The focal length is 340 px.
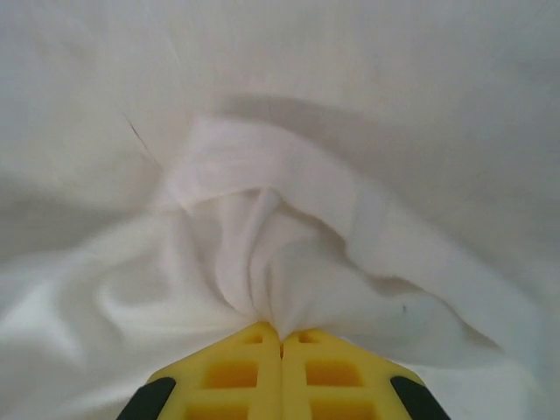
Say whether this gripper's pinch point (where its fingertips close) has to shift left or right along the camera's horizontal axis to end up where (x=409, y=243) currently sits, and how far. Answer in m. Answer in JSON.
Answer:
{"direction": "right", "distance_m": 0.054}

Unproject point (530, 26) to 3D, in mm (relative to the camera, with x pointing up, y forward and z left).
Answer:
(78, 144, -108)

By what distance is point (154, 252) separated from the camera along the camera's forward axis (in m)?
0.161

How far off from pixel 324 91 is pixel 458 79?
0.059 meters

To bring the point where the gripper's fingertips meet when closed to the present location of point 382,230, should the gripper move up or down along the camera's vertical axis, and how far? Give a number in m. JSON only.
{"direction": "up", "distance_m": 0.027}

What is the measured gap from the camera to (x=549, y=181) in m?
0.138

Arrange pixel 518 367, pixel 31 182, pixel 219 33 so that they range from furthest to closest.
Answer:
pixel 31 182 > pixel 219 33 > pixel 518 367

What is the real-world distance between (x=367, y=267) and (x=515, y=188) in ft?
0.228

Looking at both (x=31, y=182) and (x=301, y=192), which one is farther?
(x=31, y=182)

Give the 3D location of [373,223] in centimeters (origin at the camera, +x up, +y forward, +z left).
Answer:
(-0.5, 14.4, -4.1)

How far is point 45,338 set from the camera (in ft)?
0.552

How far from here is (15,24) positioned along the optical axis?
215mm

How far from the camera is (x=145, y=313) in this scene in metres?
0.148

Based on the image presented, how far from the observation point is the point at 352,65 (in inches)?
6.34

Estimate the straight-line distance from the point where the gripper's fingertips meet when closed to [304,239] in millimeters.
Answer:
55

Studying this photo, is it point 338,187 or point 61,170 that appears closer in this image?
point 338,187

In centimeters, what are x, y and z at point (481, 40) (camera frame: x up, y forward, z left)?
(7.4, 14.8, -9.0)

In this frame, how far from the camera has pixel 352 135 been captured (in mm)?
158

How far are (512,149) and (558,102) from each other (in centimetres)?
2.5

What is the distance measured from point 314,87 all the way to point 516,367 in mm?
146

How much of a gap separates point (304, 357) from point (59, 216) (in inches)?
7.12

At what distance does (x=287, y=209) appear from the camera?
149 mm

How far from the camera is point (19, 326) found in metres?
0.170

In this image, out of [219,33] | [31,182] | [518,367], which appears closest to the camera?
[518,367]

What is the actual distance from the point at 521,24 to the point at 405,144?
6.9 centimetres

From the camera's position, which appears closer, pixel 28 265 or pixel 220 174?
pixel 220 174

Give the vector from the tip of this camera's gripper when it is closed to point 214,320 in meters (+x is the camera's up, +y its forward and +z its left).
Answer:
(-0.009, 0.045, 0.026)
